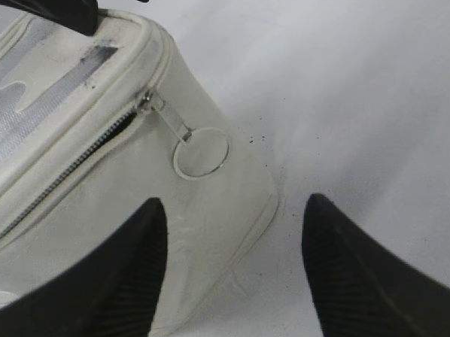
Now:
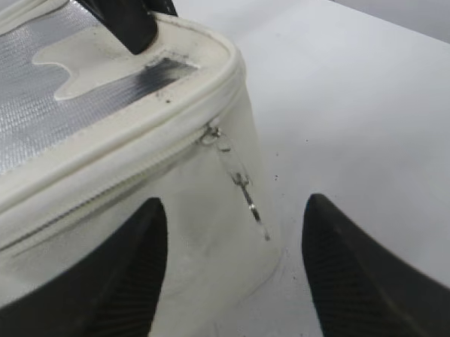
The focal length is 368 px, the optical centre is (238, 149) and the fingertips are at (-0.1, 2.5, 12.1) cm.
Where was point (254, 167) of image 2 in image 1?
[214, 123]
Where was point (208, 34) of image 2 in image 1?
[130, 18]
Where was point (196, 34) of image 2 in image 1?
[121, 20]
